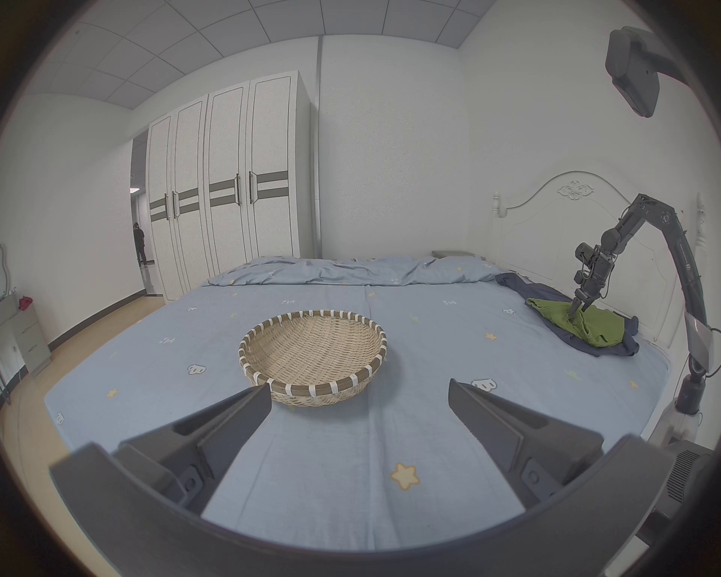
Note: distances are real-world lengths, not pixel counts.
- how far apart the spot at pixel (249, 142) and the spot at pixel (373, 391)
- 169.4 centimeters
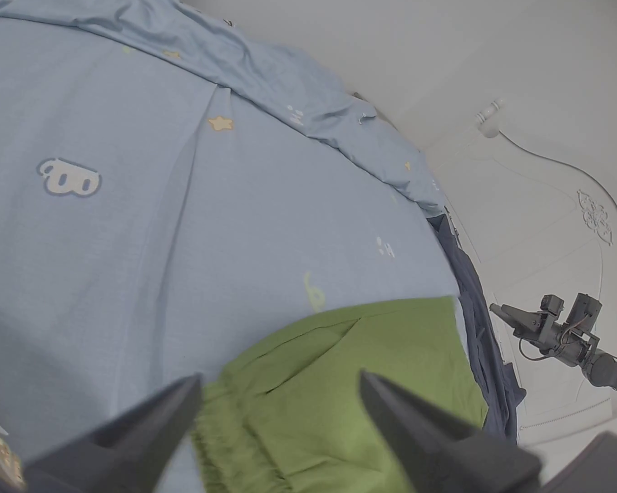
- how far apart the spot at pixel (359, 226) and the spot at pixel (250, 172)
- 18.4 centimeters
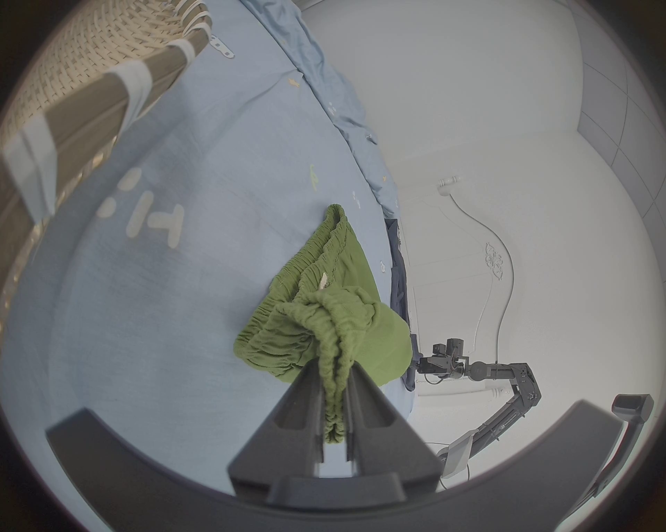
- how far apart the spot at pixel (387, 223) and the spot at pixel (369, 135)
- 38.5 centimeters
